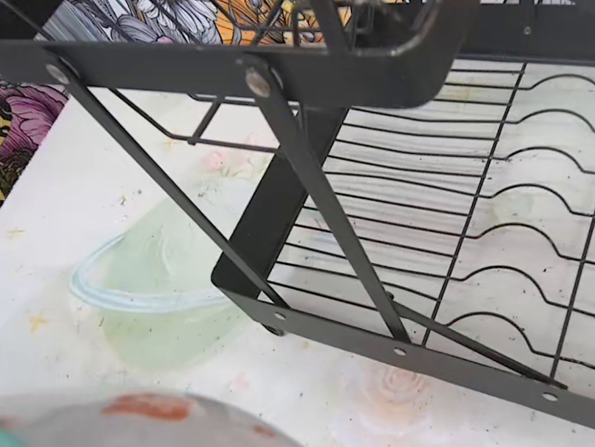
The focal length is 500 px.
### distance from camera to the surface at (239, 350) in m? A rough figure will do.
0.43

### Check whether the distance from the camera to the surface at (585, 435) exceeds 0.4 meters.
no

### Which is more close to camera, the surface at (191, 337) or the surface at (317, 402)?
surface at (317, 402)

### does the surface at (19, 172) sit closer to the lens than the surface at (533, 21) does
no

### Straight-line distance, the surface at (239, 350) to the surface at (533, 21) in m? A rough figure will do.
0.34

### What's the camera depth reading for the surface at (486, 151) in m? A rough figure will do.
0.40

